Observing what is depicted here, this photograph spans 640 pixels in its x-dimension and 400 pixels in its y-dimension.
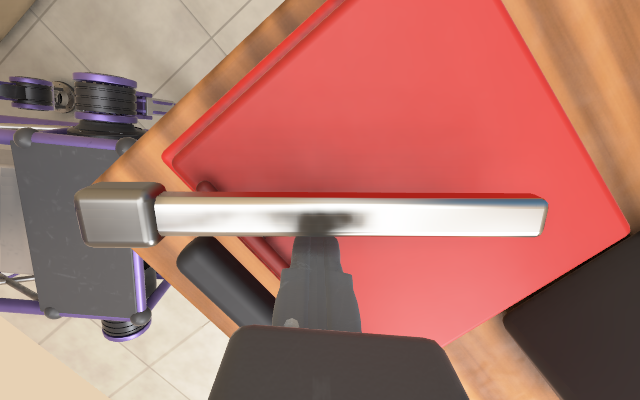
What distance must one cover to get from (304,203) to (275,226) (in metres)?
0.02

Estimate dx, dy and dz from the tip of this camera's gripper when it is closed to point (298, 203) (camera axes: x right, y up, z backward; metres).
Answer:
(-0.006, 0.023, 0.032)

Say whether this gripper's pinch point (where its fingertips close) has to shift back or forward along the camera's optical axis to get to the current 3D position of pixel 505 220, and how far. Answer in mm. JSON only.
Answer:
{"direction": "back", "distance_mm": 29}

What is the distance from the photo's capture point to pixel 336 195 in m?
0.14

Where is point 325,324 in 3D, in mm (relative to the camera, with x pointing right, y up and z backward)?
(2, -37, -99)

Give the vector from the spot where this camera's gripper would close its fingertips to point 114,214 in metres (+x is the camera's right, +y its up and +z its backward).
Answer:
(-0.079, 0.019, 0.036)

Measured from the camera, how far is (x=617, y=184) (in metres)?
0.30

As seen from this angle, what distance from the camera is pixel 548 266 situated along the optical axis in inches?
7.79

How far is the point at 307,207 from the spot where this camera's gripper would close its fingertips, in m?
0.04

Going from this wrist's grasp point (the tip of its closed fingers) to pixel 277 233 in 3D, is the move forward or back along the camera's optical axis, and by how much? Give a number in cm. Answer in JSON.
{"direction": "back", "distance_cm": 2.8}

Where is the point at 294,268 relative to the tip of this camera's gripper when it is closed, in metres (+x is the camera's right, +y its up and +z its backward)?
(-0.008, -0.002, 0.040)

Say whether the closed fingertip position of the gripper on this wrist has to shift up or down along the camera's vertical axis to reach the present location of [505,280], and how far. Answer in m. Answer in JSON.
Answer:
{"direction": "down", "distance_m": 0.024}

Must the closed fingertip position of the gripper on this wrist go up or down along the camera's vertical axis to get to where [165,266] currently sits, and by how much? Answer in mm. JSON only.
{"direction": "down", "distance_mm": 41}

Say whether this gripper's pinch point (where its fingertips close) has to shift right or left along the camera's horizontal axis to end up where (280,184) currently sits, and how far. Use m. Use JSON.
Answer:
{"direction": "left", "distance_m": 0.020}

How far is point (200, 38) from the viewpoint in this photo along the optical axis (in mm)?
970

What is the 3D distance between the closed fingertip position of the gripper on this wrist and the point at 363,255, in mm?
41

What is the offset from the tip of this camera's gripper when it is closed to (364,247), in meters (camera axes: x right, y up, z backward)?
(0.029, -0.003, -0.027)

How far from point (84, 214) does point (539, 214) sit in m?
0.18

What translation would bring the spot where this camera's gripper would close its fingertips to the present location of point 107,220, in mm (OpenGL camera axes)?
(-83, 17, 35)
